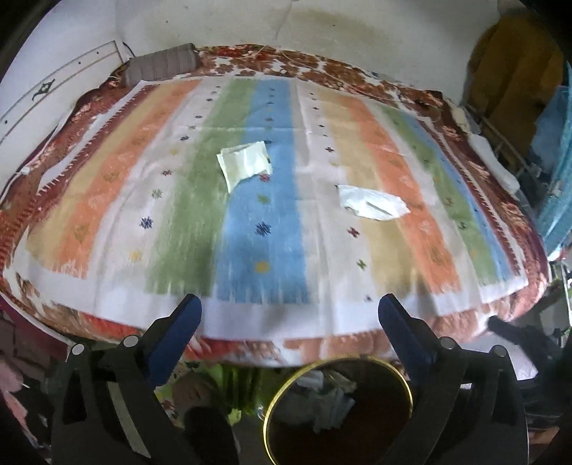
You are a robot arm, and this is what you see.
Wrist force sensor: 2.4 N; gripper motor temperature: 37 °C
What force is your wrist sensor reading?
My wrist force sensor reads 2.4 N.
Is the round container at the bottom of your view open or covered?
It is open at the top, with some greyish crumpled things visible inside.
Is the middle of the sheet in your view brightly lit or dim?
It is brightly lit, with the white parts looking almost washed out.
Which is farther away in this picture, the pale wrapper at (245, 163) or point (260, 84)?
point (260, 84)
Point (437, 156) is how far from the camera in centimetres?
60.9 cm
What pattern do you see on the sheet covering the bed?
It has broad coloured stripes in orange, green, blue and white, with small star or flower shapes scattered over it.
